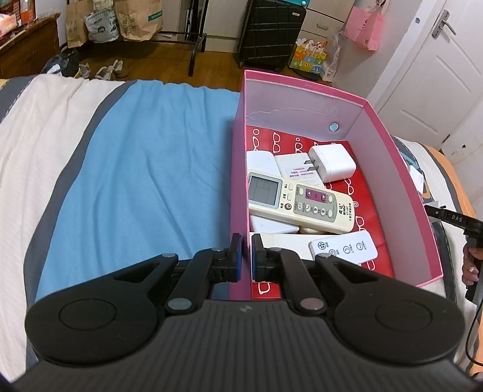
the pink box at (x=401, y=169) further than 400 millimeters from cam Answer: No
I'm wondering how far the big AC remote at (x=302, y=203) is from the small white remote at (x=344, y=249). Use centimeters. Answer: Just about 7 centimeters.
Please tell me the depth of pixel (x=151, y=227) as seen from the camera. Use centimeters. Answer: Looks like 24 centimeters.
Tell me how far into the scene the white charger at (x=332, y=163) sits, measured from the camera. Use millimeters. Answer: Approximately 288 millimeters.
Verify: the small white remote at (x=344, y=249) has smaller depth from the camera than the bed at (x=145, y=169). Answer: Yes
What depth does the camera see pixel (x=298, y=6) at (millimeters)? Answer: Around 1013 millimeters.
